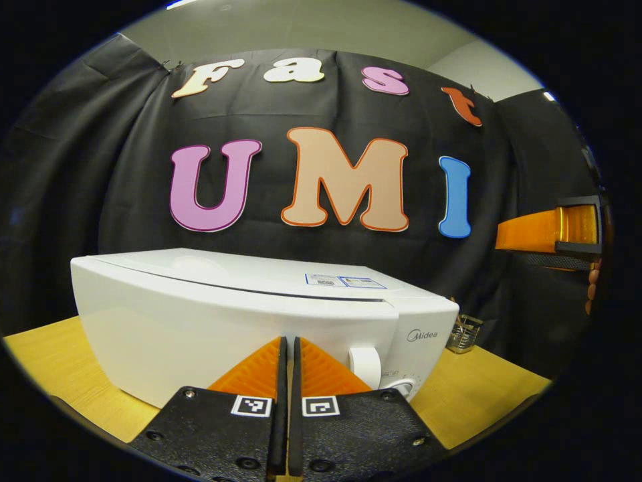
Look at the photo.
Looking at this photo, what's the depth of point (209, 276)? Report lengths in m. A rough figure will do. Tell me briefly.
Point (209, 276) lies at roughly 0.18 meters from the camera.
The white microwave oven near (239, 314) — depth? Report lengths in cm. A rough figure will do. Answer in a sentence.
Seen from the camera, the white microwave oven near (239, 314) lies at a depth of 13 centimeters.
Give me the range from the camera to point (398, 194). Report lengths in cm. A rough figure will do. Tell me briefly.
Point (398, 194) is at a depth of 54 centimeters.
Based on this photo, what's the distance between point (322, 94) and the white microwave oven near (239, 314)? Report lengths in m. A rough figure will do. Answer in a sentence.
A straight line from point (322, 94) to the white microwave oven near (239, 314) would be 0.72 meters long.
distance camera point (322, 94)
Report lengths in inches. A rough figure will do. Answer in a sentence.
From where the picture was taken, point (322, 94) is about 21 inches away.
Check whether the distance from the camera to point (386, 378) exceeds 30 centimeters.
no
